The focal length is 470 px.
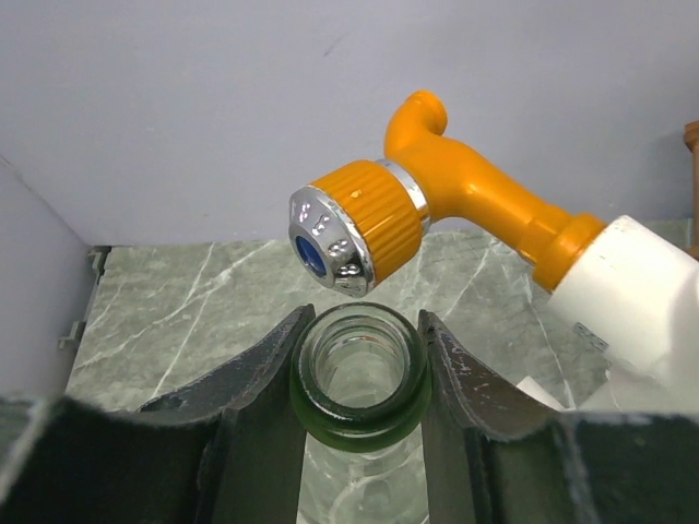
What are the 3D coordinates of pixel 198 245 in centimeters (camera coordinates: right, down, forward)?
(-16.4, -1.9, 53.2)

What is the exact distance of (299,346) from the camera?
11.3cm

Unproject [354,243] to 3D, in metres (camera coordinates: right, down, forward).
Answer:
(0.002, -0.005, 0.132)

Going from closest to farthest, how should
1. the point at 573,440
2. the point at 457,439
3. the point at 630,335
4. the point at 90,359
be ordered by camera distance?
the point at 573,440 → the point at 457,439 → the point at 630,335 → the point at 90,359

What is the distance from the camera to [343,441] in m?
0.108

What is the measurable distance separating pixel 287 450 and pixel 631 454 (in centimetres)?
7.9

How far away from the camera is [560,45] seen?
323mm

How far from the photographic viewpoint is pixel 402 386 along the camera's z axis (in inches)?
4.42

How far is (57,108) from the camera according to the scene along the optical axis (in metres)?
0.397

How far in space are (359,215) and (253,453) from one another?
75 mm

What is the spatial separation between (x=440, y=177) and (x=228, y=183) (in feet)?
1.137

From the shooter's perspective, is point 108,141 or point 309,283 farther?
point 309,283

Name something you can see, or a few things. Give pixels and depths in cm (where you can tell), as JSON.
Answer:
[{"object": "clear bottle", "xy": [362, 429]}, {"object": "orange tap", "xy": [365, 224], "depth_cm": 13.3}]

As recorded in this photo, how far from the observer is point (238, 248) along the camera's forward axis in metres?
0.522

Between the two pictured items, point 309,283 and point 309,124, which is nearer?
point 309,124

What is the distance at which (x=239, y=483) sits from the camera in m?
0.068

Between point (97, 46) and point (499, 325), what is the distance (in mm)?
394

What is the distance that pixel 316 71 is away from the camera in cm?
35.6
